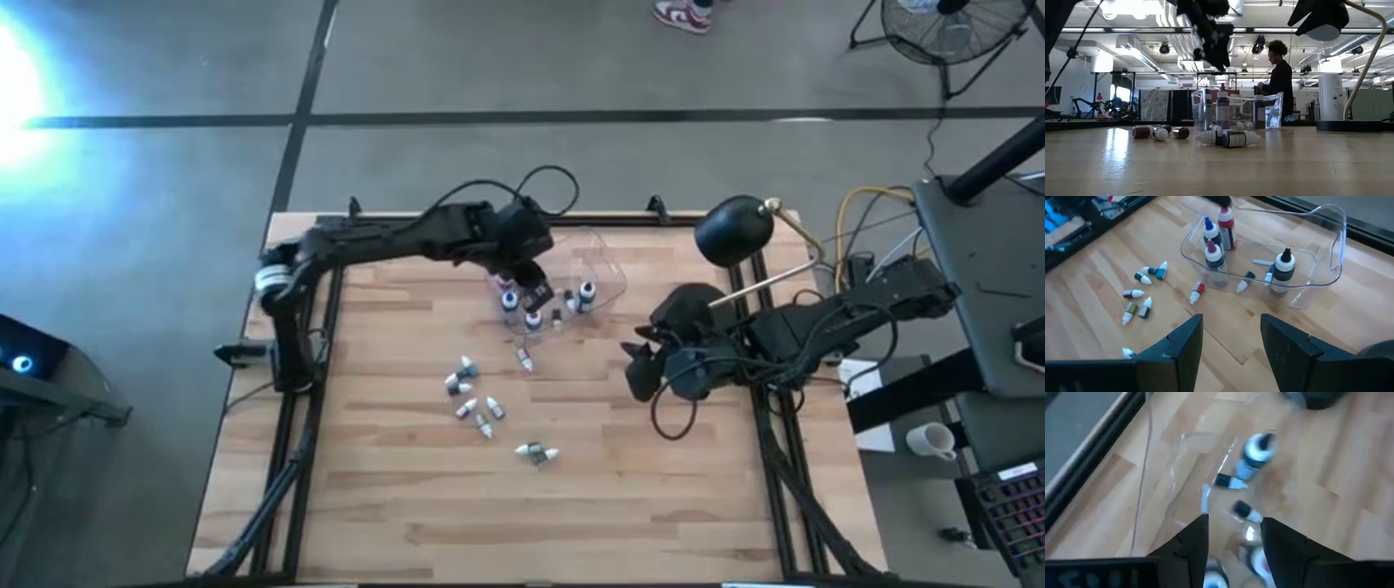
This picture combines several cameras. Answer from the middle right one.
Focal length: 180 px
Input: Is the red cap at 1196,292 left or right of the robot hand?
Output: left
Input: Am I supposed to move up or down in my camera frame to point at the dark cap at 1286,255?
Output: up
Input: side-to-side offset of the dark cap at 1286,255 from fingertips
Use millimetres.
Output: 90 right
